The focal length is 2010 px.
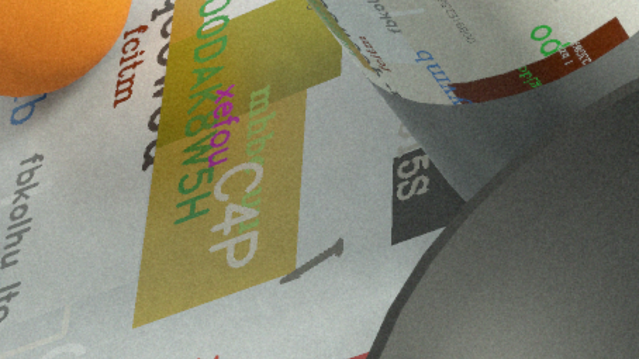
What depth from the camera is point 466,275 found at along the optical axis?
369mm

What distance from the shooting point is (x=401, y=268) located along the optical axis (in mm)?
427

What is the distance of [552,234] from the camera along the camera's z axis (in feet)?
1.222

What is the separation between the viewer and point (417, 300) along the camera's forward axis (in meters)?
0.365

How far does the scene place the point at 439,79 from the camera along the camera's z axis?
15.06 inches
